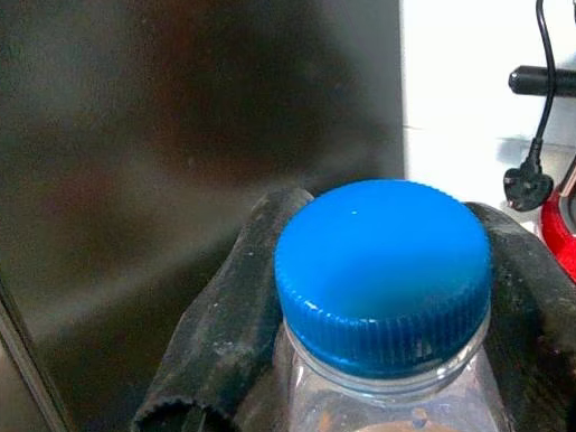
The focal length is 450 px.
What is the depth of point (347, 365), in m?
0.059
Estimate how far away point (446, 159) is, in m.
0.624
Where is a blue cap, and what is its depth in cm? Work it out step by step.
Position in the image: (384, 260)
Edge pixels: (276, 279), (490, 279)
Size in pixels = 490 − 276 = 214 px
Physical size ≈ 2.9 cm
Distance = focal length × physical size / size in pixels = 450 × 2.9 / 214 = 6.1 cm
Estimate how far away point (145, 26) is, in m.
0.287
